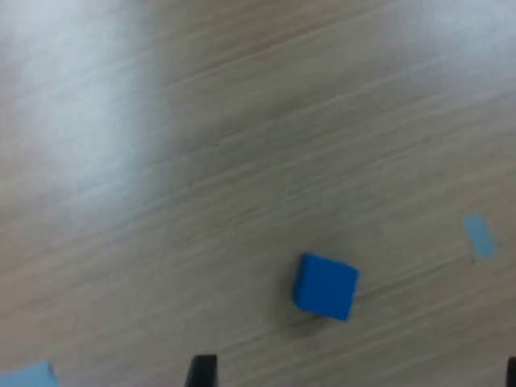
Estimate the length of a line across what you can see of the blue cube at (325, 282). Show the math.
Actual size ≈ 2.6 cm
Edges: (317, 314), (332, 260)
Apparent size = √((332 − 317)² + (314 − 260)²) = 56 px
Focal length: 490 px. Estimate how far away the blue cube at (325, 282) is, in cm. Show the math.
Distance from the camera = focal length × actual size / apparent size = 490 × 2.6 / 56 = 22.8 cm
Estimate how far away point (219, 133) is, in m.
0.265
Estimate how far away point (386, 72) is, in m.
0.268
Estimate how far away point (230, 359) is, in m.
0.263
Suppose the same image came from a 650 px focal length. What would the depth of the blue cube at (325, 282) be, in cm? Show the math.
Distance from the camera = focal length × actual size / apparent size = 650 × 2.6 / 56 = 30.2 cm
